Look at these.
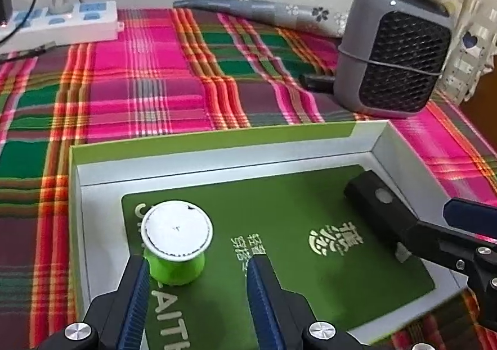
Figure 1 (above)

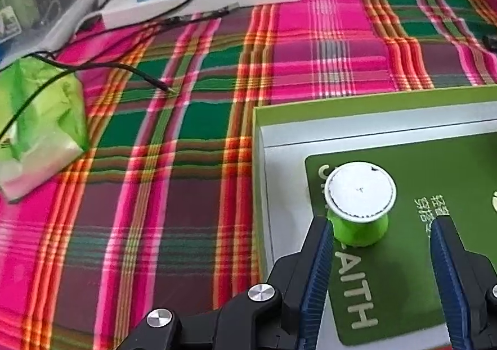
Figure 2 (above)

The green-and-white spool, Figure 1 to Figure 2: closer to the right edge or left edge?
Right edge.
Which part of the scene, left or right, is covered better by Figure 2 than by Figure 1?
Left.
